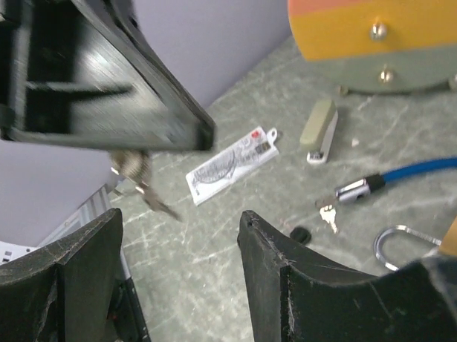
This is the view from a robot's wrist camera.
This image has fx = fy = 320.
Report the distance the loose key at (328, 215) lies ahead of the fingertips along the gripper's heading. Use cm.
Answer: About 16.7 centimetres.
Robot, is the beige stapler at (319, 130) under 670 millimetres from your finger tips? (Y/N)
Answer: Y.
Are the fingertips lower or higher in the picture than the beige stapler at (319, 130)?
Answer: Lower.
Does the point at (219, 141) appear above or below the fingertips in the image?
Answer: Above.
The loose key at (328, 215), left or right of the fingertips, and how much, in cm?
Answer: Right: 19.3 centimetres.
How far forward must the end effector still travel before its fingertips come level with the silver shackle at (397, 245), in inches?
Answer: About 4.1 inches.
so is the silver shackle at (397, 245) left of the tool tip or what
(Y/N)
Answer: N.
